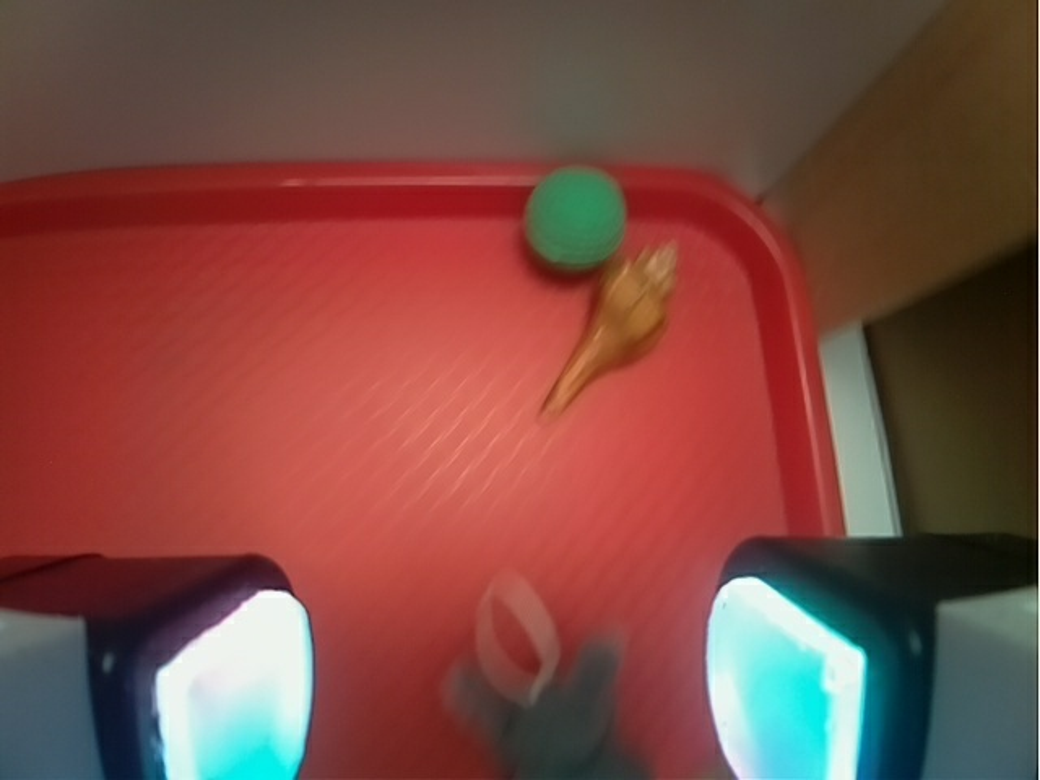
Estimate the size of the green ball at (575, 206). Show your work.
Physical span ≈ 4.0 cm
Edges: (575, 166), (575, 270)
Apparent span = 270 − 166 = 104 px
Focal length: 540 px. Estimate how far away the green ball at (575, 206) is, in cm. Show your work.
Depth = focal length × physical span ÷ apparent span = 540 × 4.0 ÷ 104 = 20.8 cm
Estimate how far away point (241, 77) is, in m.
0.176
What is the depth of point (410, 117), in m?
0.200
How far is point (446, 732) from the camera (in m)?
0.187
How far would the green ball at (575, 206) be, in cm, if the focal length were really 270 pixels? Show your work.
Depth = focal length × physical span ÷ apparent span = 270 × 4.0 ÷ 104 = 10.4 cm
